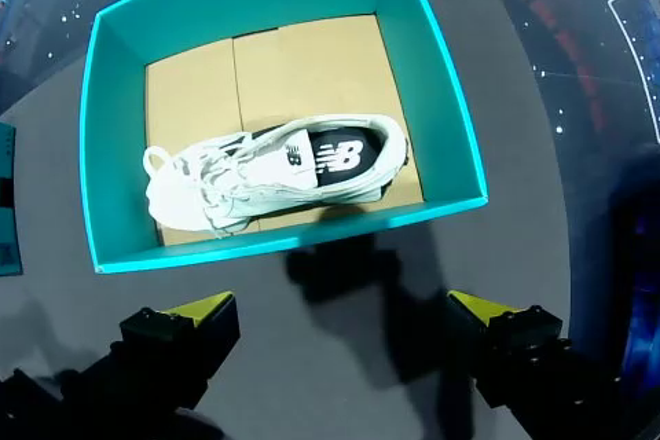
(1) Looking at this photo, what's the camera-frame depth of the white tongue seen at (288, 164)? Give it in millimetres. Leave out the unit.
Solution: 253
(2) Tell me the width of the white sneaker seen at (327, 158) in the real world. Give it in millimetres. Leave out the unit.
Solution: 73
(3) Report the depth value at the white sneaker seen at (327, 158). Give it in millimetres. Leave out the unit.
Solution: 305
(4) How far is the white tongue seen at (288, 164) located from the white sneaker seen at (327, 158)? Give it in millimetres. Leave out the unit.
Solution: 63
